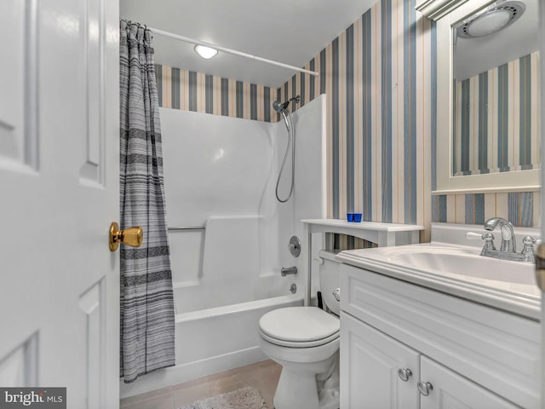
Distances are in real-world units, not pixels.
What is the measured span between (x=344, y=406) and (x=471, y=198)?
91 centimetres

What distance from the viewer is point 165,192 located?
2.15 metres

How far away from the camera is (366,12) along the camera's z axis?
1.57 meters

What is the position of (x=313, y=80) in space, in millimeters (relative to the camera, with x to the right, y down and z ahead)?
(319, -956, 2062)

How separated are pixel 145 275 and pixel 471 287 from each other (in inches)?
54.1

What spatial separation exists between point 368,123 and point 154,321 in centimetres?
163

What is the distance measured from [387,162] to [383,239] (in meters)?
0.46

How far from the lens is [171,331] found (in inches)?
57.6

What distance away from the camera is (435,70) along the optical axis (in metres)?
1.20

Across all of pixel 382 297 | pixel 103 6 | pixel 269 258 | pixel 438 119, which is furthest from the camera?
pixel 269 258

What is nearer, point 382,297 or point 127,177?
point 382,297

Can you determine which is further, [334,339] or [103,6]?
[334,339]

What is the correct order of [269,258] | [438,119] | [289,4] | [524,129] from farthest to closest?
1. [269,258]
2. [289,4]
3. [438,119]
4. [524,129]

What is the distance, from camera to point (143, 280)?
1.38m

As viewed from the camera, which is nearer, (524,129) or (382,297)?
(382,297)

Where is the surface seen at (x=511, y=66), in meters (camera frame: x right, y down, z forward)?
(0.86, -0.50, 0.97)

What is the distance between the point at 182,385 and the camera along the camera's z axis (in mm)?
1500

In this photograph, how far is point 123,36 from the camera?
139cm

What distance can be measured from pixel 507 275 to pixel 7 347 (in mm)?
1102

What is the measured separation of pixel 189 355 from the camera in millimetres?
1538

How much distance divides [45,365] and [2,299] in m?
0.13

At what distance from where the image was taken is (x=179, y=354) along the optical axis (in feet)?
4.99

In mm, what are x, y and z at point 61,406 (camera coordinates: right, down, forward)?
(-264, 254, 335)
